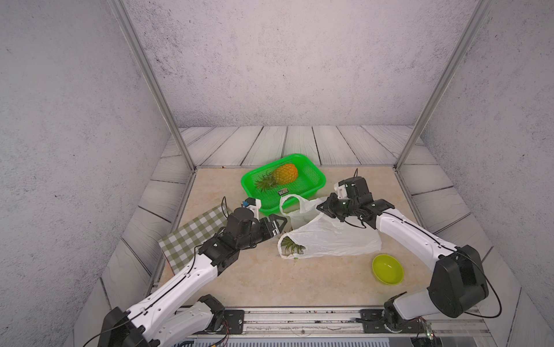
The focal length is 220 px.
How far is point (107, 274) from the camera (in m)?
0.674
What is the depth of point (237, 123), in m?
1.069
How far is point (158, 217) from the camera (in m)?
0.948
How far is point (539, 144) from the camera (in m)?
0.575
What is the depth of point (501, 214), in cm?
68.2
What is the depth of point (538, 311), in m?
0.585
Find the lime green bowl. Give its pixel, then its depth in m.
(387, 269), 0.854 m
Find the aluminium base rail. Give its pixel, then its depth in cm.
(259, 322), 75.9 cm
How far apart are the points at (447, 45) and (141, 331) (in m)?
1.243
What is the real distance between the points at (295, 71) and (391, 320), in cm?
93.8
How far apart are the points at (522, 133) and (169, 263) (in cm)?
125.2
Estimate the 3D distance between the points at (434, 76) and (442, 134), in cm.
23.8
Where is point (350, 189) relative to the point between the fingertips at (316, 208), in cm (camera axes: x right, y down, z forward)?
8.1, -7.6, -16.4
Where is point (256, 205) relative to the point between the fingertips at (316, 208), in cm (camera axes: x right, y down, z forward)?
-21.6, -2.3, -12.9
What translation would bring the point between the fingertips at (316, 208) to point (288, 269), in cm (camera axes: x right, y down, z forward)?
-10.8, 24.7, 2.3
